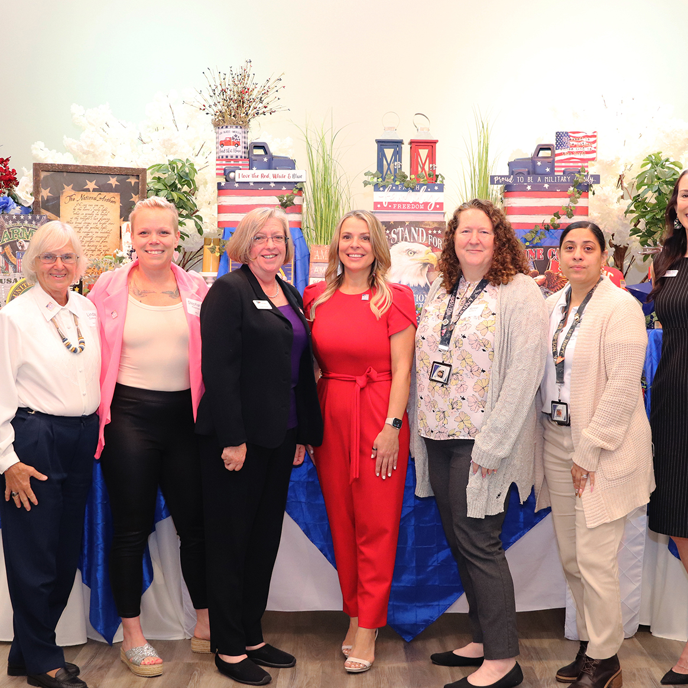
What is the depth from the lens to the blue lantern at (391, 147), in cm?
337.9
